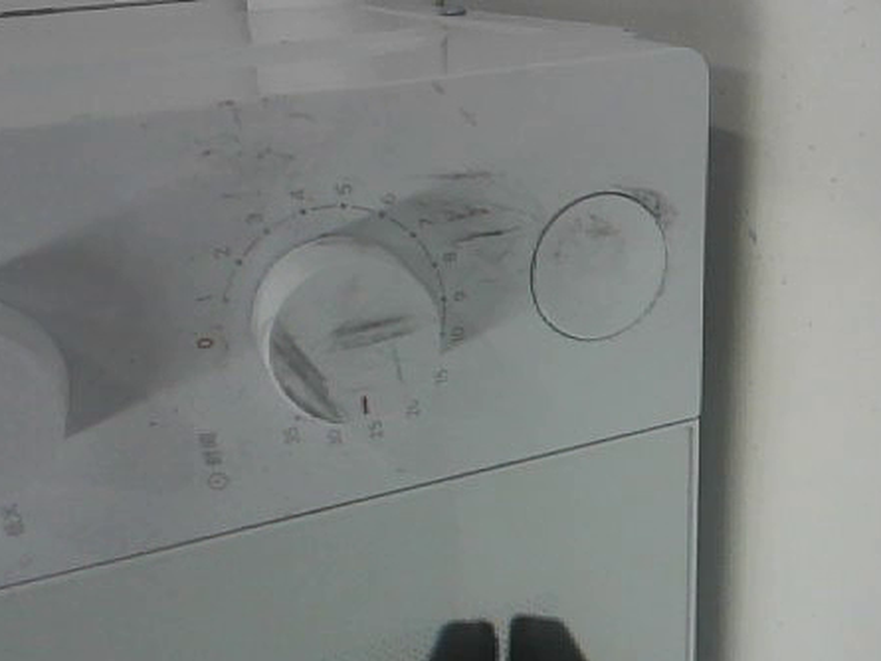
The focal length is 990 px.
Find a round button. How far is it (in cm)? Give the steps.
Pixel: (602, 266)
Edges: (598, 194), (598, 339)
Apparent size = 339 − 194 = 145 px
Actual size ≈ 3.5 cm
Depth = focal length × actual size / apparent size = 990 × 3.5 / 145 = 23.9 cm
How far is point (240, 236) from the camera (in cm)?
20.2
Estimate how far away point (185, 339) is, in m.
0.205
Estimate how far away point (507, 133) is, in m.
0.213
